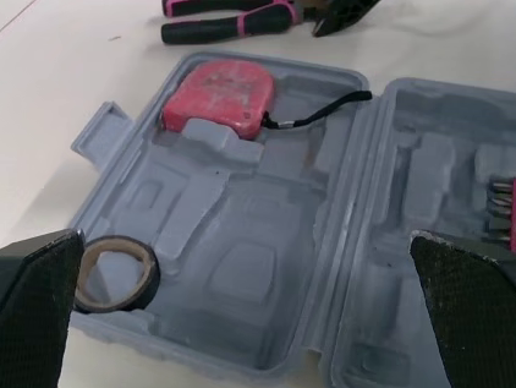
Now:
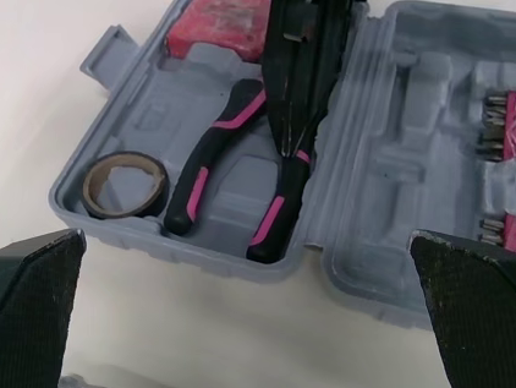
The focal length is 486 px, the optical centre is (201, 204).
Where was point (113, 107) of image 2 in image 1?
[104, 185]
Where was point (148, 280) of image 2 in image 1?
[134, 381]
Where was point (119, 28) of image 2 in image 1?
[113, 105]
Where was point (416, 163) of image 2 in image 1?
hidden
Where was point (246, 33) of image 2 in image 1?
[242, 109]
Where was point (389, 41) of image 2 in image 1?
[389, 120]
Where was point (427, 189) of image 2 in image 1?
hidden
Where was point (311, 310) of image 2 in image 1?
out of view
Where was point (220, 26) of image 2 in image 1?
[217, 101]
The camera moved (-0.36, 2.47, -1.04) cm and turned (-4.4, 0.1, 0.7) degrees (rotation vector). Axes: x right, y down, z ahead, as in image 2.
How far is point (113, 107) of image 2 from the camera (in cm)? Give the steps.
Match in image 1: (104, 185)
Lens distortion: small
Without the rotation = (104, 185) rotated by (4.4, -0.1, -0.7) degrees = (102, 149)
Disparity in y = 149 - 107 = 42 px
Pixels from centre = 149 - 204 = -55 px
Depth = (focal length * move down - pixels from centre * move ahead) / disparity = (486 * 2.47 - (-55) * (-1.04)) / 42 = (1200.42 - 57.2) / 42 = 1143.22 / 42 = 27.2 cm
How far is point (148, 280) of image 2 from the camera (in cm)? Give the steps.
Match in image 1: (134, 381)
Lens distortion: small
Without the rotation = (134, 381) rotated by (4.4, -0.1, -0.7) degrees = (137, 341)
Disparity in y = 341 - 280 = 61 px
Pixels from centre = 341 - 204 = 137 px
Depth = (focal length * move down - pixels from centre * move ahead) / disparity = (486 * 2.47 - 137 * (-1.04)) / 61 = (1200.42 - (-142.48)) / 61 = 1342.9 / 61 = 22.0 cm
